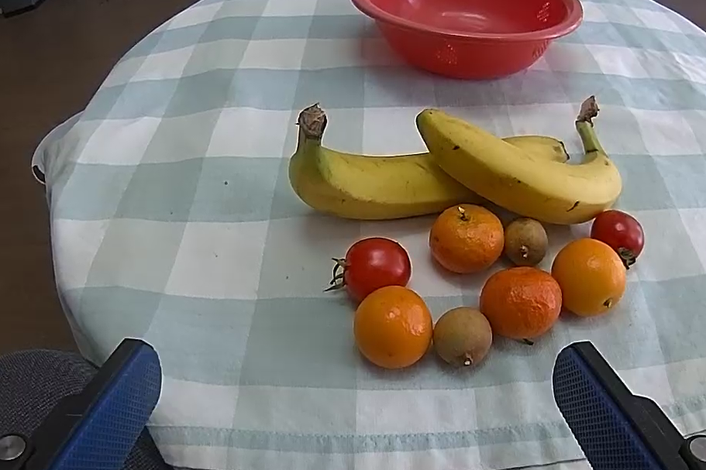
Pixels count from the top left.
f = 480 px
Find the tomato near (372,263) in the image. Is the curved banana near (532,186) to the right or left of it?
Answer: right
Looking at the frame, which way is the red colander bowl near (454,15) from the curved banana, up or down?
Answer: up
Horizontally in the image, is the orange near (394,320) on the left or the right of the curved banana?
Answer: left
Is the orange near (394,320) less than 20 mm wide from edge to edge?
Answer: Nope.
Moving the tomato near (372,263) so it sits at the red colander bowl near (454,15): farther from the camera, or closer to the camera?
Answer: farther
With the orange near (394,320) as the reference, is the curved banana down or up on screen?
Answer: up
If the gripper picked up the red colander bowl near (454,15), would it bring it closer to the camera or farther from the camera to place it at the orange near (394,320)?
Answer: closer
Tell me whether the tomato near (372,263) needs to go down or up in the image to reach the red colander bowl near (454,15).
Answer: up
